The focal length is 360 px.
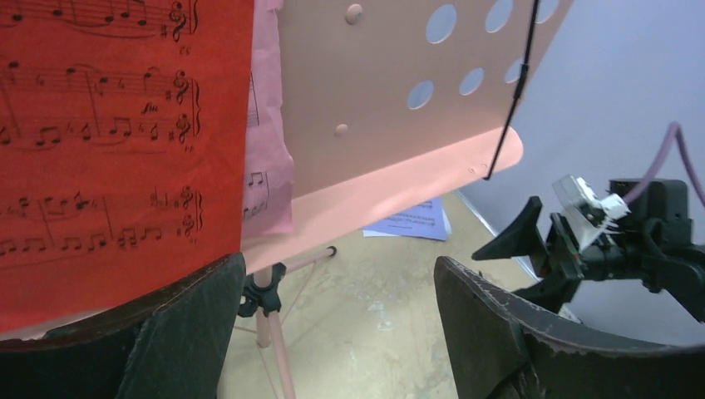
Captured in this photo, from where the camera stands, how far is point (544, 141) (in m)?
0.726

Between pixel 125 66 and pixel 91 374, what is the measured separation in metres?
0.096

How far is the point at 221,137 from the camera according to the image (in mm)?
144

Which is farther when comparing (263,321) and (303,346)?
(303,346)

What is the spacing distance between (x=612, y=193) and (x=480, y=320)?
437 mm

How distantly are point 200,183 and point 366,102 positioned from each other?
0.096 meters

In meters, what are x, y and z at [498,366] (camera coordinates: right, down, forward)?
(0.032, 0.038, 0.081)

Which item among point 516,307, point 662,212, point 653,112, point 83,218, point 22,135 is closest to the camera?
point 516,307

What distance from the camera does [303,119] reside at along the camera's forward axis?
18.1 centimetres

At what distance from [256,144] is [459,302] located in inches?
4.10

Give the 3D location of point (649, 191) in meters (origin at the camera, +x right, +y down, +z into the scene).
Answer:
(0.324, -0.010, 0.393)

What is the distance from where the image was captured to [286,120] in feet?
0.574

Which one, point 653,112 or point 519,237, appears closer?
point 519,237

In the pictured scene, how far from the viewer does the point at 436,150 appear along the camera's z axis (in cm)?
27.3

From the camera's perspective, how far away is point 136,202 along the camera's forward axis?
0.145 metres

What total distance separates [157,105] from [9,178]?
2.10 inches

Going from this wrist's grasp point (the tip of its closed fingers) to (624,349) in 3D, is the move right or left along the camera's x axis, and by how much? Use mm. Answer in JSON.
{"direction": "right", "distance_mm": 41}

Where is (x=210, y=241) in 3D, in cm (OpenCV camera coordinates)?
(-7.0, 1.9, 17.1)

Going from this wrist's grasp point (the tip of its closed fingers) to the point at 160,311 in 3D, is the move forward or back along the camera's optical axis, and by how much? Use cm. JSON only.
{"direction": "back", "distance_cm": 6.4}

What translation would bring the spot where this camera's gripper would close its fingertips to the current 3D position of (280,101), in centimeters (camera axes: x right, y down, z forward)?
(-2.5, -6.7, 0.4)

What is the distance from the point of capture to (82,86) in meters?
0.113

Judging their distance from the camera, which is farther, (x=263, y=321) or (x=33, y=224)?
(x=263, y=321)

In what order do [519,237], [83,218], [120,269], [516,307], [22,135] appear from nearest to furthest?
[516,307]
[22,135]
[83,218]
[120,269]
[519,237]

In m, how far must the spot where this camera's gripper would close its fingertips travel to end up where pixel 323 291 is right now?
0.548

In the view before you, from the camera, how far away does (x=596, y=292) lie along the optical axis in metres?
0.734

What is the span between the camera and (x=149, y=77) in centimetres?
12.0

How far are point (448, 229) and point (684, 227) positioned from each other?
1.525 ft
